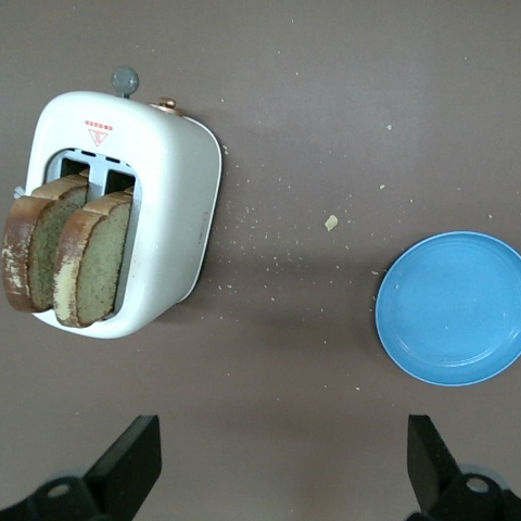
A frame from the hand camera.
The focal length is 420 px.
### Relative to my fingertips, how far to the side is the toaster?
Left by 13.3 centimetres

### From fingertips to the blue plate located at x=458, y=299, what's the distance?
41.0 centimetres

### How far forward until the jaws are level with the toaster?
20.3 centimetres

